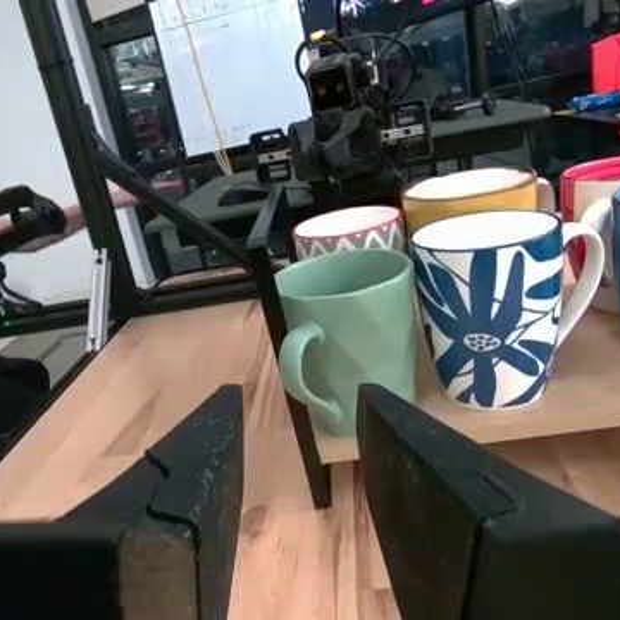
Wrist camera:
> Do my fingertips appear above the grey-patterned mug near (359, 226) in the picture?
no
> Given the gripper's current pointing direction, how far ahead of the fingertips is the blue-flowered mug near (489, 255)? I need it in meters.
about 0.192 meters
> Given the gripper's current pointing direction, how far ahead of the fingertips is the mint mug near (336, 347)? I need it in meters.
about 0.193 meters
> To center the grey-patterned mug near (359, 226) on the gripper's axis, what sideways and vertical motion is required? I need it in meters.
0.070 meters to the right, then 0.034 meters down
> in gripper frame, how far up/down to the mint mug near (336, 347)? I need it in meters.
0.073 meters down
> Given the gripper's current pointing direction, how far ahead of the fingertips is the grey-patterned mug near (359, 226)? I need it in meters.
about 0.332 meters
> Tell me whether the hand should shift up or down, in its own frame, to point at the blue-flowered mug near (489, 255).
down
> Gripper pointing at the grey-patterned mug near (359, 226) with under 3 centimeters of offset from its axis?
no
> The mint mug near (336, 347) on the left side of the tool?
no
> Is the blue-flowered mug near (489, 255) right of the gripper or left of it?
right
